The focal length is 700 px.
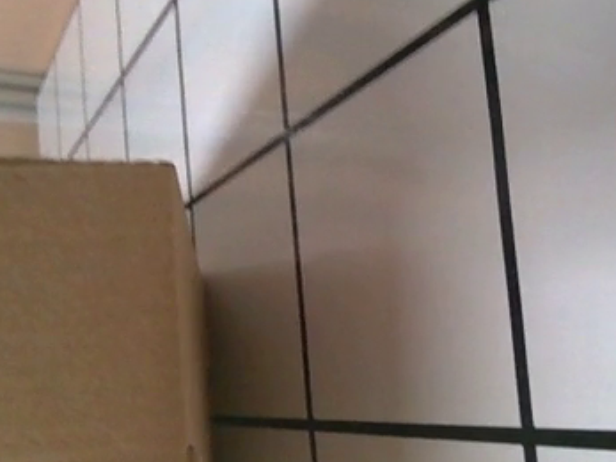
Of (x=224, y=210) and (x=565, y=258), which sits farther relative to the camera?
(x=224, y=210)

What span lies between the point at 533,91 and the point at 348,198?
0.08 m

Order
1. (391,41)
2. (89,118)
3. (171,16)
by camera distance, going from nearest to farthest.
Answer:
(391,41), (171,16), (89,118)

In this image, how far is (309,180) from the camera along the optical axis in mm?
236

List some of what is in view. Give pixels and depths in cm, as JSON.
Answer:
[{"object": "box", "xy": [54, 361], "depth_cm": 12.5}]

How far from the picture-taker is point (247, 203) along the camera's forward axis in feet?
0.92

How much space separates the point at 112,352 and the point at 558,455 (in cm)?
9.1

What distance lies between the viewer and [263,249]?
266mm

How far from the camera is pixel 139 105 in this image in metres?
0.41

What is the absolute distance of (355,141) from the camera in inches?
8.33

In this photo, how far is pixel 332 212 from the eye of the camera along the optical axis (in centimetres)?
22.3

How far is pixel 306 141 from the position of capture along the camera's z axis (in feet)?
0.79

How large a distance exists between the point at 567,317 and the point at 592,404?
0.72 inches

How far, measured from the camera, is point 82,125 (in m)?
0.54

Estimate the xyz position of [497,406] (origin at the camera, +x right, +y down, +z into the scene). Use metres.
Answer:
(0.044, 0.040, 0.155)

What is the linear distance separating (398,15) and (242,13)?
107 millimetres

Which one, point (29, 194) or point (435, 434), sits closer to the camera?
point (29, 194)

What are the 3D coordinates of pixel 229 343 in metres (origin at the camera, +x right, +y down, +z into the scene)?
(-0.032, 0.048, 0.295)
